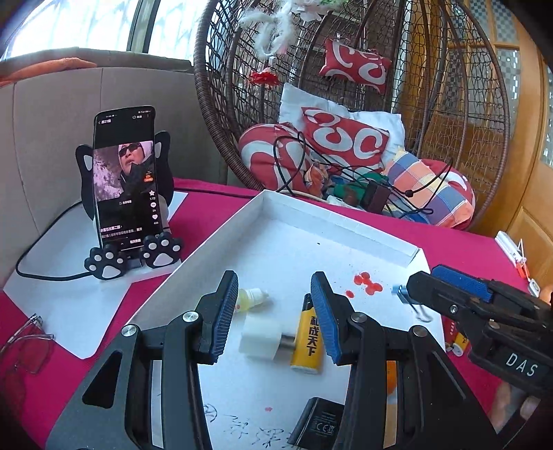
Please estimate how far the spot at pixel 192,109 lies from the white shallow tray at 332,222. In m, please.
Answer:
0.660
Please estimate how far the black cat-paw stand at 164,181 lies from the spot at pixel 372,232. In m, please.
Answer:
0.282
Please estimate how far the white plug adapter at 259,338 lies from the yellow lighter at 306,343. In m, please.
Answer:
0.039
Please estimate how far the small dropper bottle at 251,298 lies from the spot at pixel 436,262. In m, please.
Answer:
0.337
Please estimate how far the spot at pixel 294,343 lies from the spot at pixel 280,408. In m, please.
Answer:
0.059
